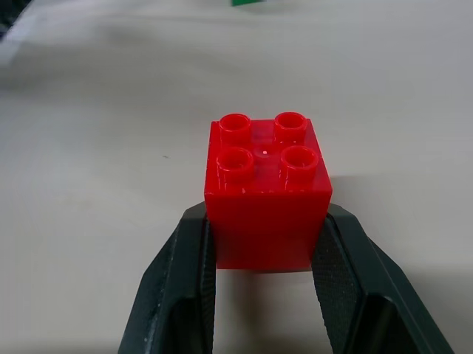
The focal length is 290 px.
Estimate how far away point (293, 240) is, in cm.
8.1
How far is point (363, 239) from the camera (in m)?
0.07
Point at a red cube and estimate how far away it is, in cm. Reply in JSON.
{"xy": [268, 189], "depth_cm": 7.1}
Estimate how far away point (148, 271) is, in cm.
6.6
